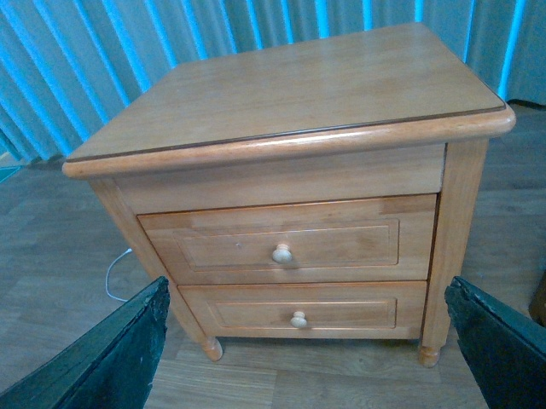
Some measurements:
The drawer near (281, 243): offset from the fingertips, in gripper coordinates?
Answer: 0.2 centimetres to the right, 19.4 centimetres down, 28.9 centimetres forward
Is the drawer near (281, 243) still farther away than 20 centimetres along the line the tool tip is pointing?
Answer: yep
